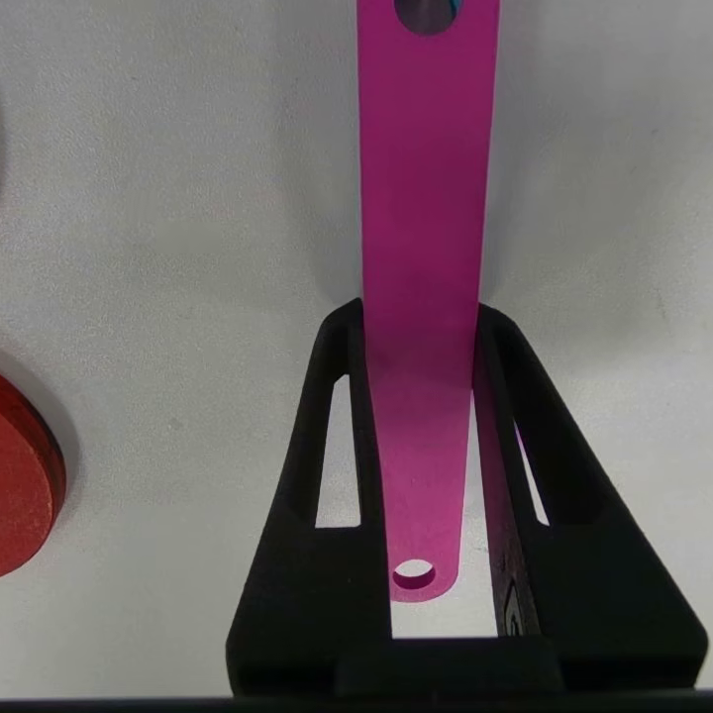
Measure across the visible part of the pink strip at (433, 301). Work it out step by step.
Real size ~ 1.9 cm
Edge pixels: (363, 301), (478, 301)
Size in pixels = 478 - 363 = 115 px
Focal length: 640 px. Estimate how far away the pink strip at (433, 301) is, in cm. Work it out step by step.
Depth = focal length * real size / size in pixels = 640 * 1.9 / 115 = 10.6 cm
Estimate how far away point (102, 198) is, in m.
0.12
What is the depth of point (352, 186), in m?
0.12
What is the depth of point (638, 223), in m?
0.12
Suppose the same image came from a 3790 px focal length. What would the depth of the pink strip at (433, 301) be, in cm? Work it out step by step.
Depth = focal length * real size / size in pixels = 3790 * 1.9 / 115 = 62.6 cm
